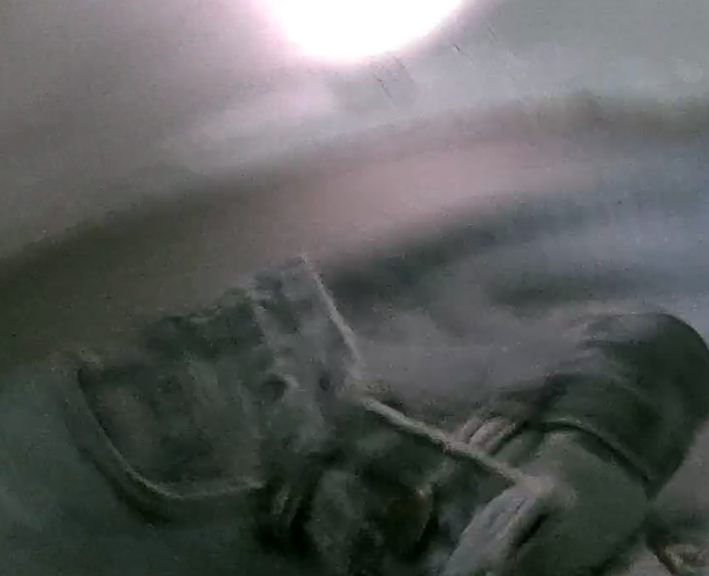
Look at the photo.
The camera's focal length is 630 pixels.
The distance from the camera to point x=393, y=0 is 421 mm.
In this image, the depth of point x=44, y=72 is roughly 335 mm.
The depth of point x=399, y=111 is 483 mm.
Of point x=599, y=174 and point x=206, y=277, the shallower in depth is point x=206, y=277.
Along the camera's viewing axis, point x=286, y=99 is 433 mm out.
